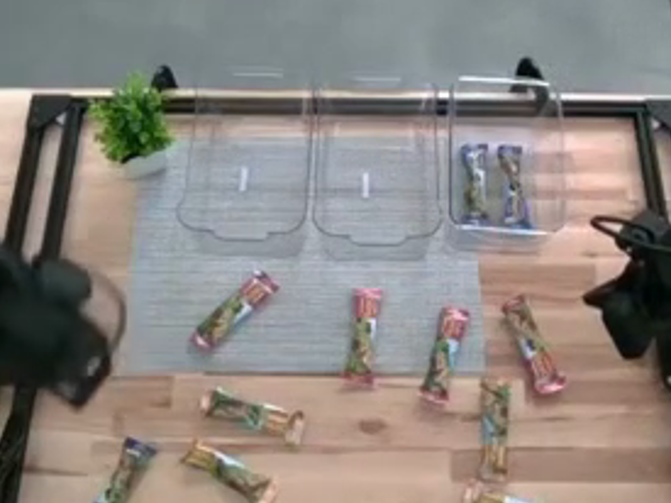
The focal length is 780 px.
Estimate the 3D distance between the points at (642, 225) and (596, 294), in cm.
11.1
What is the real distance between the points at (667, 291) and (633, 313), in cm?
5.1
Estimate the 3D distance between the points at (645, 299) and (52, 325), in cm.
58.7
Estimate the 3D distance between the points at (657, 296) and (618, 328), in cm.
6.7
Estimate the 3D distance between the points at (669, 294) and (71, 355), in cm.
58.7
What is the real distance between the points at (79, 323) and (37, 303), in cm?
4.1
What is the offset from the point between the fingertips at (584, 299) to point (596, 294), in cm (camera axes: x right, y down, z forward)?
0.5, -0.8, -2.7
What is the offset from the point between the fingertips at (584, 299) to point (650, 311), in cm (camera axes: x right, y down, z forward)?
4.6, 0.6, -7.9
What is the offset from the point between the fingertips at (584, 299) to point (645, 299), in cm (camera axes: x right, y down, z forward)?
3.6, -0.8, -9.0
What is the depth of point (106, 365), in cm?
75.1
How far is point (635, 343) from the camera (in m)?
0.78
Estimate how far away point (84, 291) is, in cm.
78.2
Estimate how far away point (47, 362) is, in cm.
64.0
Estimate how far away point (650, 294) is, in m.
0.82
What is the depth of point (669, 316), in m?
0.82
